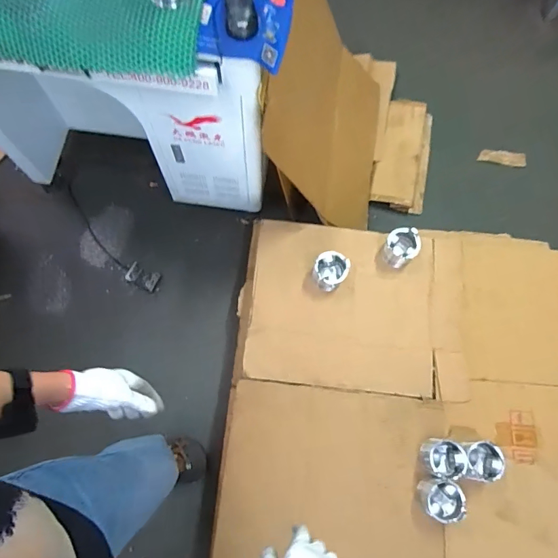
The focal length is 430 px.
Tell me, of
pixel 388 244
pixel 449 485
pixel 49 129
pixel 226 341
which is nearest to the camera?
pixel 449 485

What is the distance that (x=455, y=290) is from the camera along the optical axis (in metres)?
1.281

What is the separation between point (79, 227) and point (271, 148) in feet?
2.773

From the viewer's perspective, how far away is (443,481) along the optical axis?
3.525 feet

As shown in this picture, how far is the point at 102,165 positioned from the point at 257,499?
1.266 m

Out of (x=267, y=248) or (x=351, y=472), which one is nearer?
(x=351, y=472)

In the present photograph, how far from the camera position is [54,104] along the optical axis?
5.111ft

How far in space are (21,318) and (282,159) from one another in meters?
1.029

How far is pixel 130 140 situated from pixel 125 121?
69 millimetres

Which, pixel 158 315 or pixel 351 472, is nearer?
pixel 351 472

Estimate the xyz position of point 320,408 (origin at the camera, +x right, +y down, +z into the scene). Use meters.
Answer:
(0.115, 0.357, 1.180)

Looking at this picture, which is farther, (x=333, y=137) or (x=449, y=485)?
(x=333, y=137)

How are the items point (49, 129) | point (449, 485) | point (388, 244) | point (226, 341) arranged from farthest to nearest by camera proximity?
point (49, 129), point (226, 341), point (388, 244), point (449, 485)

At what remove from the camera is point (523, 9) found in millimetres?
1914

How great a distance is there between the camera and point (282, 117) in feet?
3.719

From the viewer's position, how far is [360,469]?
1.132 m

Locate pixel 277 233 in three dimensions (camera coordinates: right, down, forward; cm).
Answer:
(-0.3, -14.2, 132.5)

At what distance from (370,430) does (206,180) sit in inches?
34.44

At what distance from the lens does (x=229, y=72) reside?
0.872m

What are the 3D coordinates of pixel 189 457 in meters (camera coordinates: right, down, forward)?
(-0.274, 0.545, 1.300)

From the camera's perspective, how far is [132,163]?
1619 millimetres

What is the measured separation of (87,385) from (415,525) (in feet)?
2.992

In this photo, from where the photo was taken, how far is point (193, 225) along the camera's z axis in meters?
1.535
